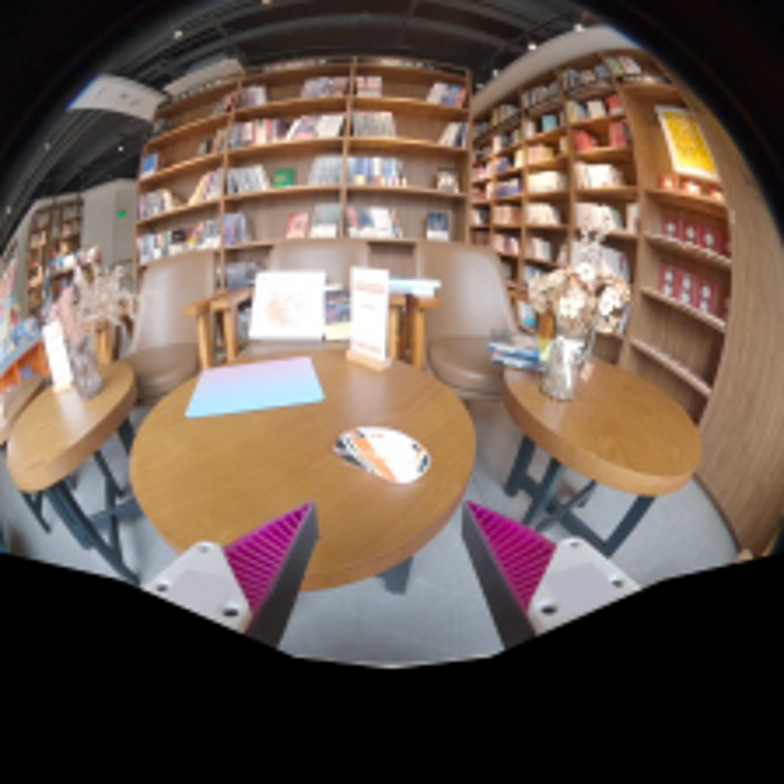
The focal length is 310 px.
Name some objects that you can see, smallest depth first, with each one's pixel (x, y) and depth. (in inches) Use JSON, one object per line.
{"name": "glass vase", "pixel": [572, 348], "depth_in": 20.7}
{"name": "white sign stand", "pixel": [369, 288], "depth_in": 24.1}
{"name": "book", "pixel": [397, 285], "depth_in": 36.6}
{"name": "brown leather chair", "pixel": [162, 355], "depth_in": 37.5}
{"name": "book", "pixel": [337, 302], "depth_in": 44.5}
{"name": "brown leather chair", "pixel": [334, 257], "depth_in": 45.9}
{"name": "brown leather chair", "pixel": [474, 299], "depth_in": 49.9}
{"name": "book", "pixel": [285, 176], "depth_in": 67.1}
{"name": "book", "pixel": [327, 215], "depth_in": 69.5}
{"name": "book", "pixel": [446, 180], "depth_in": 69.5}
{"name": "book", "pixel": [295, 222], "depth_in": 75.7}
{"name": "book", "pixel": [435, 222], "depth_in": 76.9}

